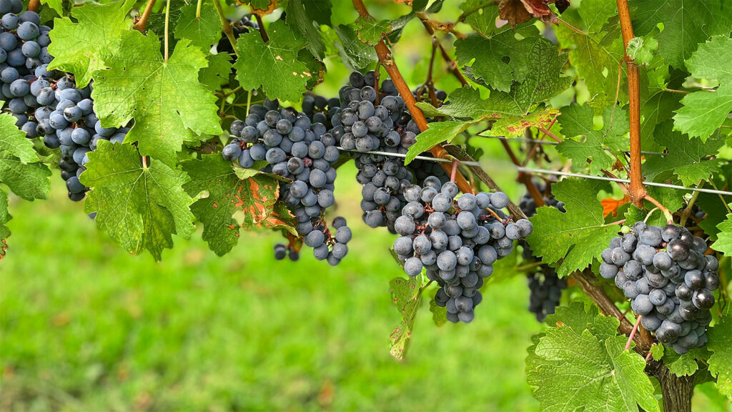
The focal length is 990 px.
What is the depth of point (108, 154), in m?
0.791
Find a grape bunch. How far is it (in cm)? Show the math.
Pixel: (379, 137)
Edges: (359, 72), (395, 232)
Span in pixels = sqrt((395 - 359)^2 + (232 - 72)^2) = 164 px
Real span: about 13.7 cm
Depth = focal length * real span / span in pixels = 990 * 13.7 / 164 = 82.7 cm
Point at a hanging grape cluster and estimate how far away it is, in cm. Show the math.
Pixel: (296, 164)
Edges: (257, 104), (342, 257)
Span in pixels = sqrt((342 - 257)^2 + (257 - 104)^2) = 175 px
Real span: about 14.5 cm
Depth = focal length * real span / span in pixels = 990 * 14.5 / 175 = 82.0 cm
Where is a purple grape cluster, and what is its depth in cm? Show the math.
Pixel: (455, 240)
Edges: (433, 176), (471, 320)
Span in pixels = sqrt((471 - 433)^2 + (320 - 176)^2) = 149 px
Real span: about 11.8 cm
Depth = focal length * real span / span in pixels = 990 * 11.8 / 149 = 78.4 cm
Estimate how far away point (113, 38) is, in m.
0.814
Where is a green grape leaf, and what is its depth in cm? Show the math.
Pixel: (156, 95)
Edges: (115, 57), (217, 134)
Span in pixels = sqrt((217 - 115)^2 + (134 - 57)^2) = 128 px
Real span: about 10.2 cm
Depth = focal length * real span / span in pixels = 990 * 10.2 / 128 = 78.9 cm
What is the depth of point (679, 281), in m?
0.741
